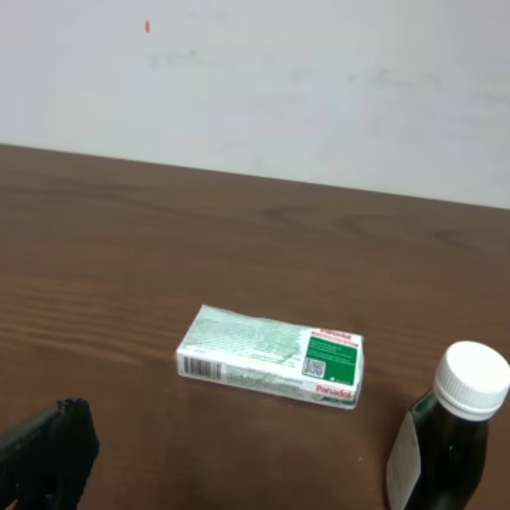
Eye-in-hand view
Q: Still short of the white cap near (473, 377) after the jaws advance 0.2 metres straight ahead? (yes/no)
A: No
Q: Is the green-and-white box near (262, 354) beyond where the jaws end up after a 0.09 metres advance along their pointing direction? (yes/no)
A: Yes
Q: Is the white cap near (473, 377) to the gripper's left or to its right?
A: right
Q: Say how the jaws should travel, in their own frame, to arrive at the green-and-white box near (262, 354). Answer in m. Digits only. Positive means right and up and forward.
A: -0.026, -0.121, 0.174
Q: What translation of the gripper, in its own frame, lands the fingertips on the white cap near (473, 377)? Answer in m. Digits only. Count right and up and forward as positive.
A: 0.073, -0.060, 0.082
